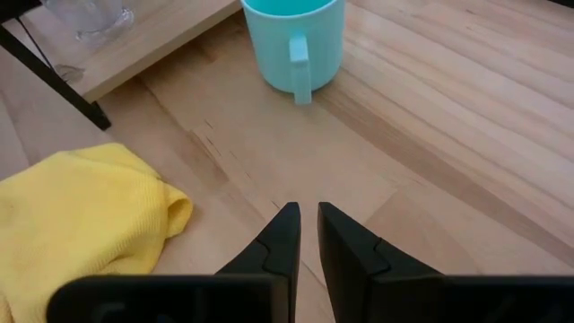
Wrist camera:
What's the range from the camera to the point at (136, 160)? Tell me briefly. The distance between the lens and the point at (136, 160) is 0.257 metres.
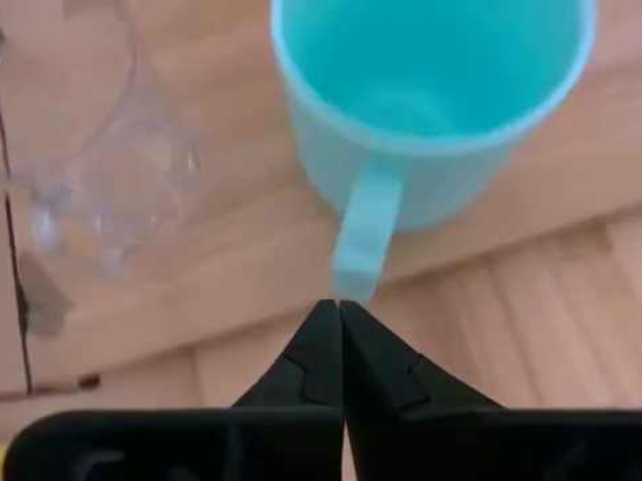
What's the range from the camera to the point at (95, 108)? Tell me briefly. The distance between the lens and the point at (95, 108) is 0.216 metres.
